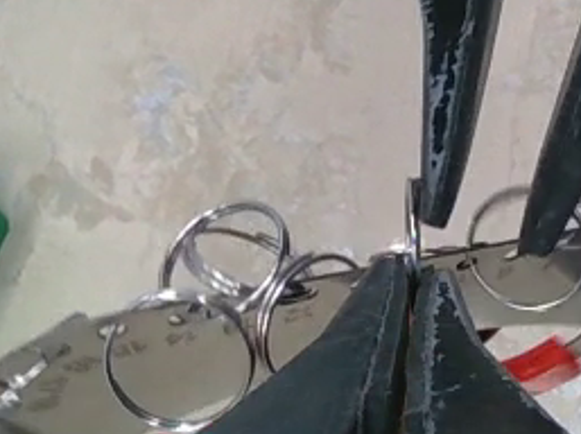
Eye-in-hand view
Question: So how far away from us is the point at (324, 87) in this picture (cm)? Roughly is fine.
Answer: That's 55 centimeters.

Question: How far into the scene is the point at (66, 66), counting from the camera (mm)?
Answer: Its depth is about 607 millimeters.

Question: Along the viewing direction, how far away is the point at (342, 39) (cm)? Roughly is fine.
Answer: Its depth is about 56 centimeters.

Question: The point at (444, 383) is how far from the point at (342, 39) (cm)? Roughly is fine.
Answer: About 49 centimeters apart.

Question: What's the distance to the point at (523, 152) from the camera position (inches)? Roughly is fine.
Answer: About 20 inches from the camera.

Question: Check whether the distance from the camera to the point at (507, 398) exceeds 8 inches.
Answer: No

